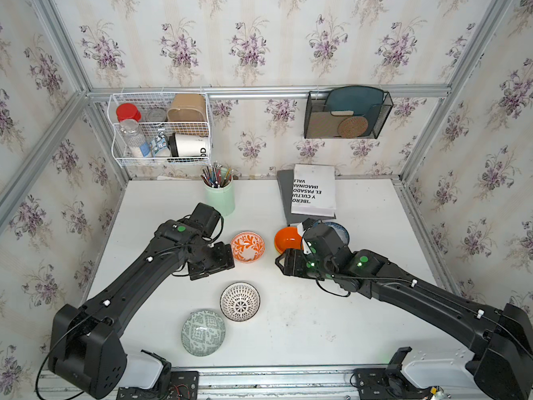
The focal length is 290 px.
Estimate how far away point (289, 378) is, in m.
0.763
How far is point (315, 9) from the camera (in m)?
0.821
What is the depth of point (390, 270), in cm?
54.0
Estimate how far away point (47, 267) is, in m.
0.811
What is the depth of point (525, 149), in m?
0.744
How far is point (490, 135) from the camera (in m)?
0.842
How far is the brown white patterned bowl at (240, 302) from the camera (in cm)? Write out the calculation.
Edge pixels: (226, 287), (254, 316)
True size ≈ 11.6 cm
Size in pixels = √((254 − 226)² + (316 − 287)²) = 40 px
Distance = focal length × true size / size in pixels = 290 × 11.6 / 40 = 84.1 cm
